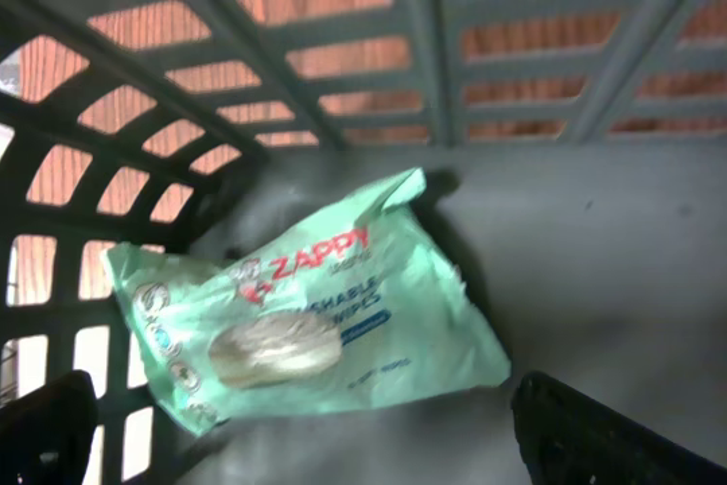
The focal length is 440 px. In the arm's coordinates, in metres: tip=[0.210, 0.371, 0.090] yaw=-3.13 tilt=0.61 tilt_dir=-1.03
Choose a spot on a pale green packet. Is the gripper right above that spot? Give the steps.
Pale green packet: pixel (356, 267)
Spot straight below the gripper: (343, 361)
Error right in the image: about 0.005 m
Error up in the image: about 0.028 m
Image right, in the arm's axes = (cos(yaw), sin(yaw)) = (cos(-3.13), sin(-3.13)) = (-1.000, -0.012)
Image up, in the arm's axes = (-sin(yaw), cos(yaw)) = (0.012, -1.000)
Move = error right * image right + error up * image up = 0.005 * (-1.000, -0.012) + 0.028 * (0.012, -1.000) = (-0.005, -0.028) m
New position = tip + move = (0.210, 0.371) + (-0.005, -0.028) = (0.205, 0.343) m
Distance to move = sqrt((-0.005)^2 + (-0.028)^2) = 0.028 m
Lined up (within 0.02 m)? 0.028 >= 0.02, so no
